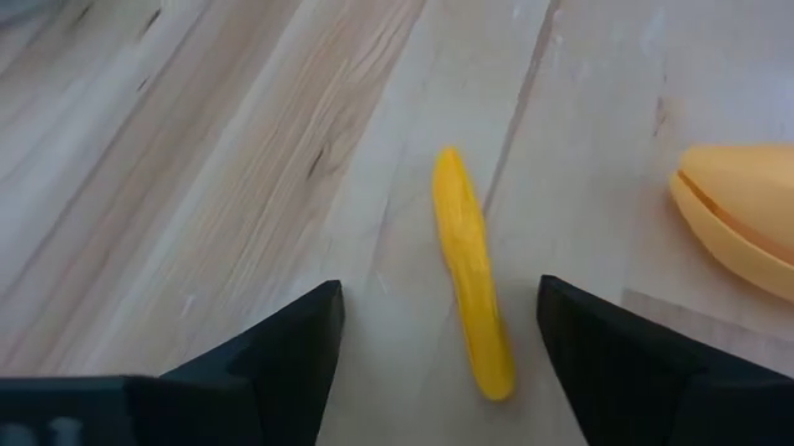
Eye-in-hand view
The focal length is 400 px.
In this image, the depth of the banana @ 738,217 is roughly 9.9 cm.
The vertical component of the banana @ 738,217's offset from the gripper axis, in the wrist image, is 2.4 cm up.
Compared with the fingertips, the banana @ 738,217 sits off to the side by 7.4 cm right.
